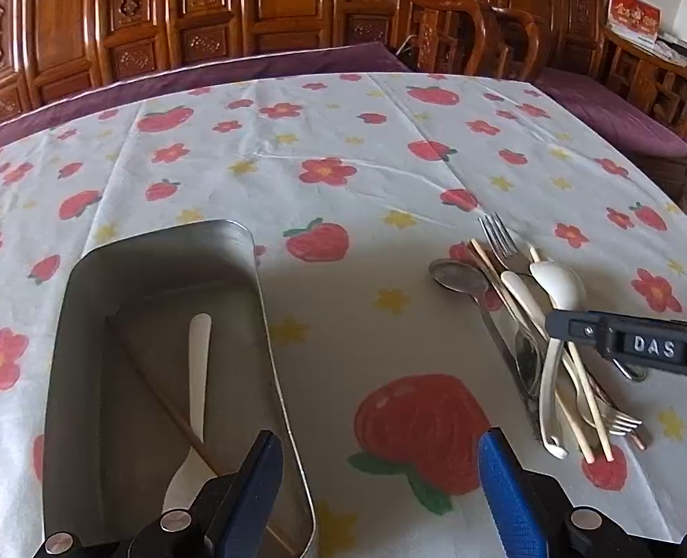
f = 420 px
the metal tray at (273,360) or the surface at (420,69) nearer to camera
metal tray at (273,360)
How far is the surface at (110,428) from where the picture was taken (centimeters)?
21.2
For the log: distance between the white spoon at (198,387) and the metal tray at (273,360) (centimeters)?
5.0
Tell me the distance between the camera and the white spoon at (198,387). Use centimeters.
22.6
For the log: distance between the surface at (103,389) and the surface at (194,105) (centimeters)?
45.0
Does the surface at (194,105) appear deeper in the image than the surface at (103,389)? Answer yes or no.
Yes.
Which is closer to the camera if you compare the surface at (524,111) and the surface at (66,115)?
surface at (524,111)
